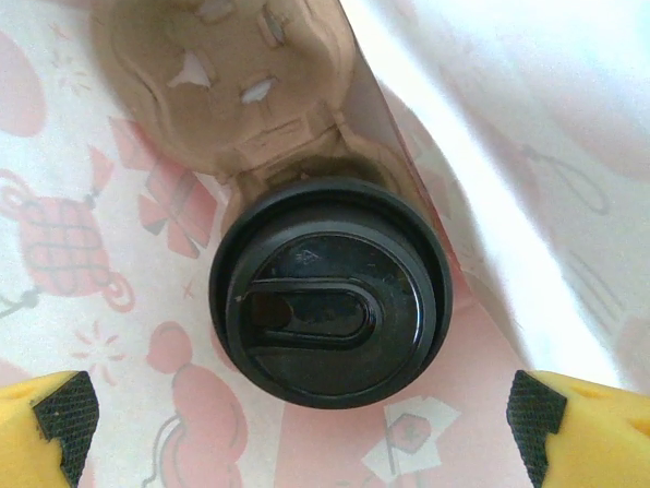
how much do we translate the arm in the plane at right angles to the fingers to target the brown moulded-pulp cup carrier at 219,63
Give it in m. Roughly is fine.
0.04 meters to the left / 0.05 meters up
Are my finger tips less than 0.034 meters off from the round black plastic lid at 329,292?
no
Give me the range from the camera to the brown moulded-pulp cup carrier at 219,63. Give it in m. Roughly is fine.
0.21 meters
